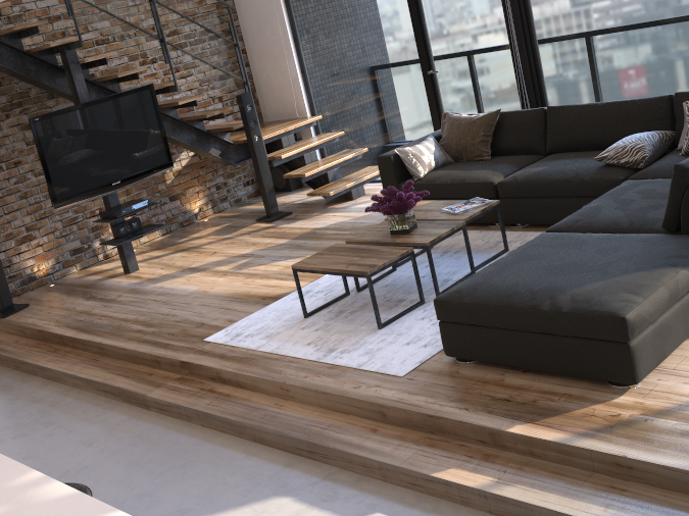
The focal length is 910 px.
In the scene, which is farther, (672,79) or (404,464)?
(672,79)

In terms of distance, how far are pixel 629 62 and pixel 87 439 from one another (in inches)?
185

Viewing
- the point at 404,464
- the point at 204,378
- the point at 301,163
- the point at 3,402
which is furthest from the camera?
the point at 301,163

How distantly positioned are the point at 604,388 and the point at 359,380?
1.19 meters

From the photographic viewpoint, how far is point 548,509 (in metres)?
3.40

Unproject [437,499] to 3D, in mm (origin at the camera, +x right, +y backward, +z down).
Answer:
(376, -3788, 985)

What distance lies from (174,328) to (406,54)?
3.63 metres

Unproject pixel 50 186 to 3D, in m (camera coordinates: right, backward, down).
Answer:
(-2.32, -6.98, -0.57)

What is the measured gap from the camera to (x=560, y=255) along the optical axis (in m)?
4.54

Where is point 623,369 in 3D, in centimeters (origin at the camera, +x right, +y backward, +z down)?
(114, -386, 46)

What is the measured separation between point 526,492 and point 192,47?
18.1 ft

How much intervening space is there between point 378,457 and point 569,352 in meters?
0.94

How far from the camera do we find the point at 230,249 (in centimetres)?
774

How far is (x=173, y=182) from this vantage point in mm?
8938

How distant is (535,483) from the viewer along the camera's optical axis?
3.56 metres

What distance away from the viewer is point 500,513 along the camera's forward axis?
3573mm

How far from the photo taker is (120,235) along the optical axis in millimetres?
7489

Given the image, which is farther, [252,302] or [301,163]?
[301,163]

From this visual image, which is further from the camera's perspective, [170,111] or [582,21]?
[170,111]

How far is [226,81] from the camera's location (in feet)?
26.8

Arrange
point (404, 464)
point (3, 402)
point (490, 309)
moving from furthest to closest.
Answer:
point (3, 402), point (490, 309), point (404, 464)

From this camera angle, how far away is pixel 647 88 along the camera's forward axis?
6.85 meters

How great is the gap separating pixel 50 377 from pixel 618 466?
13.3ft
